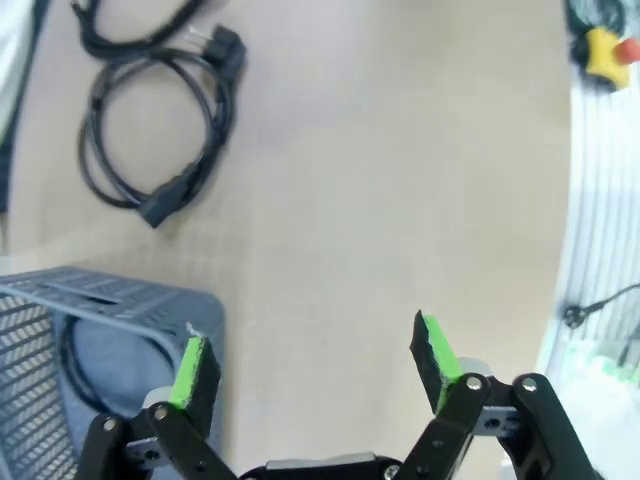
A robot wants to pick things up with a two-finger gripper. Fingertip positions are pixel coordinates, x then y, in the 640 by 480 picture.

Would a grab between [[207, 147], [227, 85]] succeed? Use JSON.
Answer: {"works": false, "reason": "too_narrow"}

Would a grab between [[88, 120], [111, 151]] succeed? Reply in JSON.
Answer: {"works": false, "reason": "slips"}

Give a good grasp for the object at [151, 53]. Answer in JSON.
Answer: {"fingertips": [[173, 89], [197, 47]]}

